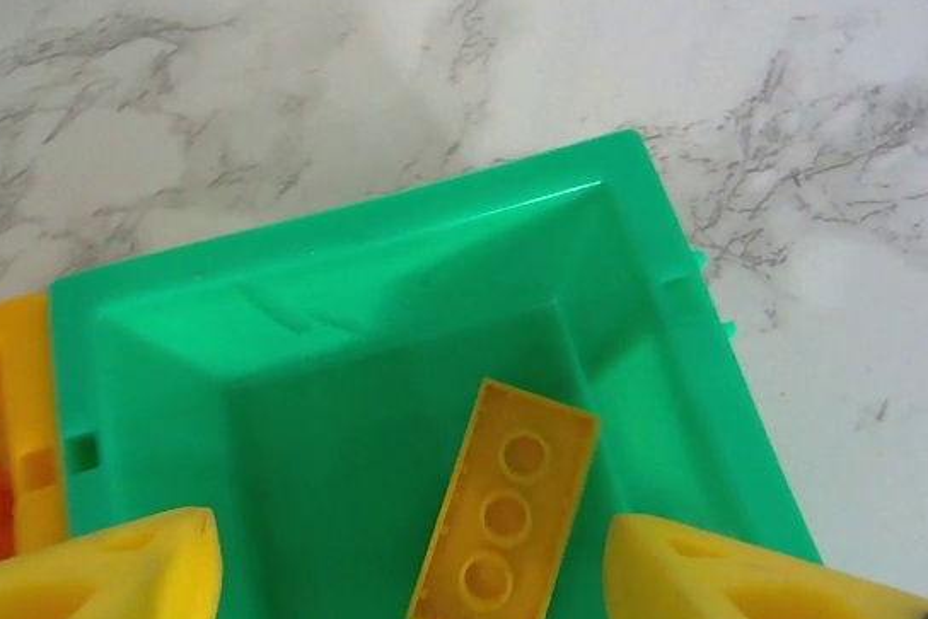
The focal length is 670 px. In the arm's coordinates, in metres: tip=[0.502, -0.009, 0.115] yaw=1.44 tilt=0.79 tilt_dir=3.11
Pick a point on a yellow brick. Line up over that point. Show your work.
Yellow brick: pixel (510, 514)
Spot straight below the gripper: (446, 543)
Offset right in the picture: about 0.016 m
Offset up in the picture: about 0.007 m
Picture right, in the arm's axes = (cos(yaw), sin(yaw)) = (cos(1.44), sin(1.44)) = (0.130, 0.991)
Picture up, in the arm's axes = (-sin(yaw), cos(yaw)) = (-0.991, 0.130)
Move = offset right * picture right + offset up * picture up = 0.016 * (0.130, 0.991) + 0.007 * (-0.991, 0.130) = (-0.005, 0.017) m
Goal = tip + move = (0.502, -0.009) + (-0.005, 0.017) = (0.497, 0.008) m
Distance to move = sqrt((-0.005)^2 + 0.017^2) = 0.018 m
Lined up before the move (within 0.02 m)? 0.018 < 0.02, so yes
